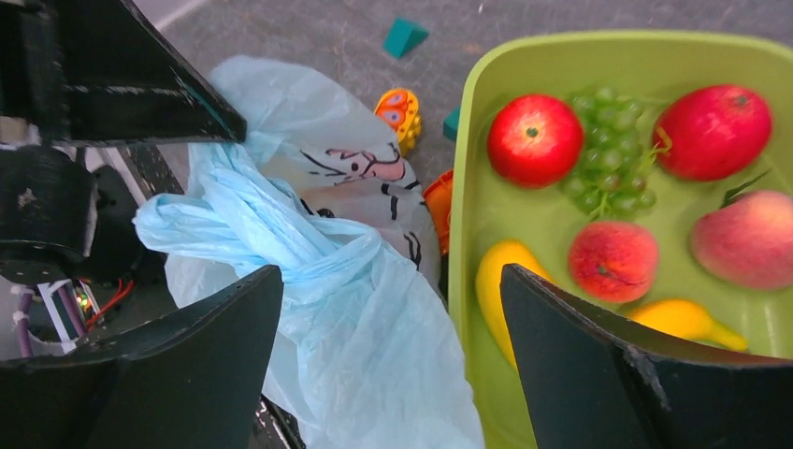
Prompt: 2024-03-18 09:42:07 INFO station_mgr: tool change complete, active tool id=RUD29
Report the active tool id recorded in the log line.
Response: RUD29

Prompt: In the approach direction, what's the distance between the fingertips and the point @ column 612, row 261? Report lengths in inches.
Response: 3.2 in.

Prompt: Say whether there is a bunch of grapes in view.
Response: Yes, there is.

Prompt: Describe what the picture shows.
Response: A gripper's dark jaws are over a crumpled light blue plastic bag, beside a green bin holding grapes and red, pink and yellow fruit, with a few small toys on the grey surface behind.

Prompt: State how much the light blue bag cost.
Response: Can't tell from the photo.

